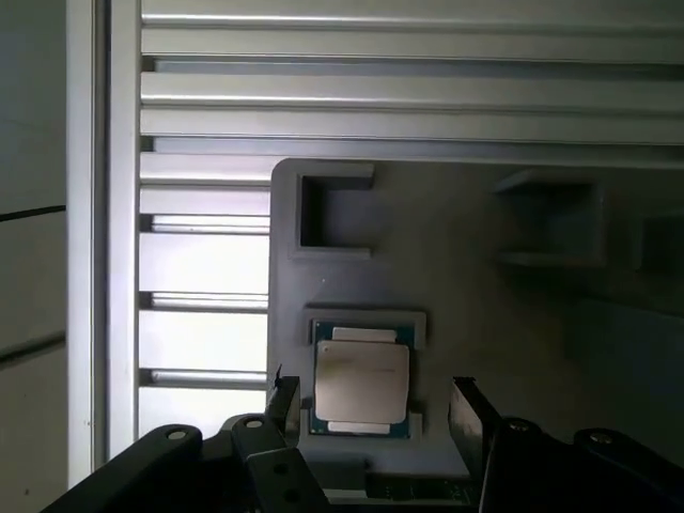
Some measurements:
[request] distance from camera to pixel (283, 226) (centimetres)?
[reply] 20.4 cm.
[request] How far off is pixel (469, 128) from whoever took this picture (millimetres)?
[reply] 209 mm.
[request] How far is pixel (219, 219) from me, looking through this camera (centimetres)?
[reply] 21.3 cm.
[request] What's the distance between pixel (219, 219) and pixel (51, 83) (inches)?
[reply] 45.3 in.
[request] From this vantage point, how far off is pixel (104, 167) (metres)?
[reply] 0.214 m.
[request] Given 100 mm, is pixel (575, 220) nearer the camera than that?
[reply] No.
